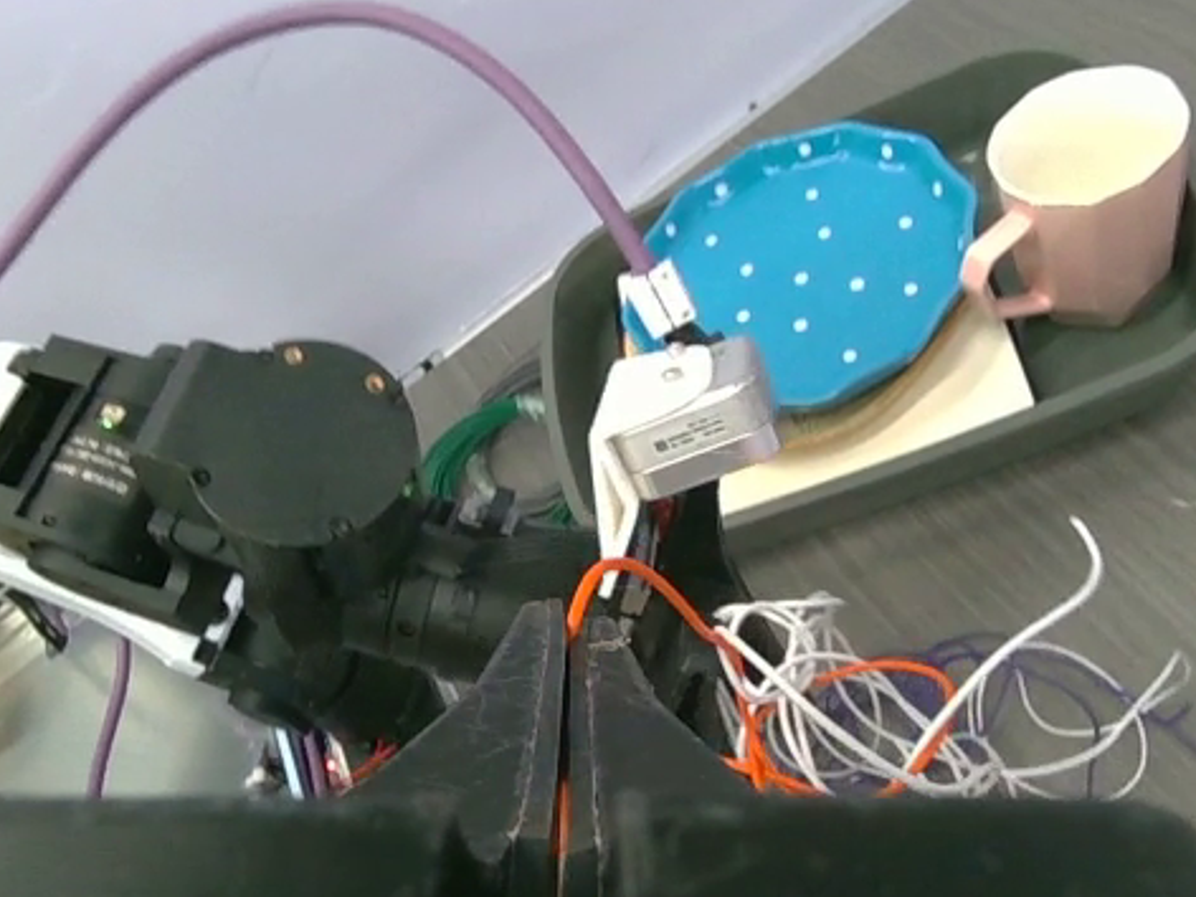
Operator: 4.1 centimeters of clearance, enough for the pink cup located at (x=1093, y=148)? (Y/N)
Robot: N
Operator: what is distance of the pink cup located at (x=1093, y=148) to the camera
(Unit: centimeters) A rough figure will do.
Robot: Depth: 45 centimeters.
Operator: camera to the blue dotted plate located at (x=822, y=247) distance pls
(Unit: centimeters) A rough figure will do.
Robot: Around 55 centimeters.
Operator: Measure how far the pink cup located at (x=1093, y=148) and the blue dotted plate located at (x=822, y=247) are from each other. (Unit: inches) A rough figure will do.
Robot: Straight line: 6 inches.
